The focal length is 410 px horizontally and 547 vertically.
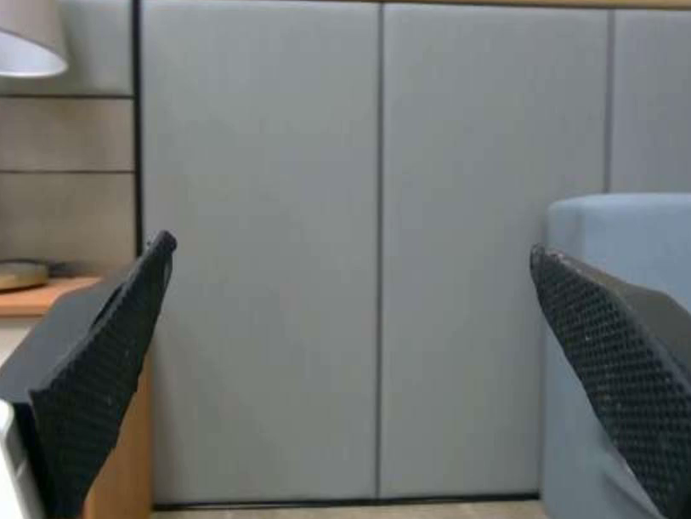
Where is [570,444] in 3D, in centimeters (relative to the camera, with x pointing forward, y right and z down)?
(86.6, 45.8, 28.2)

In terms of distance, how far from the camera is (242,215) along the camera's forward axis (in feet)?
3.023

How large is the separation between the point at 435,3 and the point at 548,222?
447 mm

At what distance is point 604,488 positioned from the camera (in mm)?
769

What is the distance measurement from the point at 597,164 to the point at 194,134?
3.022ft

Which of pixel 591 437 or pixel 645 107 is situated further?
pixel 645 107

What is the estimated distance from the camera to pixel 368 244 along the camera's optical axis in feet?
3.093

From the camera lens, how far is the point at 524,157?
96.7 cm

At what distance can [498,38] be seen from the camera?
3.149 ft

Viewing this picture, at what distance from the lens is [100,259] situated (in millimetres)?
899

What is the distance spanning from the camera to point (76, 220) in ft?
2.925

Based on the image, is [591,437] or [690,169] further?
[690,169]

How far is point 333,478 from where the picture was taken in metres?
0.945

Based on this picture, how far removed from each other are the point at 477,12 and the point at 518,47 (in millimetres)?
111

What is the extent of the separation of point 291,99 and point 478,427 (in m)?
0.704

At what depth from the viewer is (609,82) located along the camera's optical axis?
0.983 m

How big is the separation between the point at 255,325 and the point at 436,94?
56.5 cm

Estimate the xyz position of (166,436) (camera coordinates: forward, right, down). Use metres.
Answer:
(0.916, -0.407, 0.301)

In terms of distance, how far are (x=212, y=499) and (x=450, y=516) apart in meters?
0.534

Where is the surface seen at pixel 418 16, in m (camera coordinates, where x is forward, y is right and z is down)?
(0.944, 0.164, -0.411)
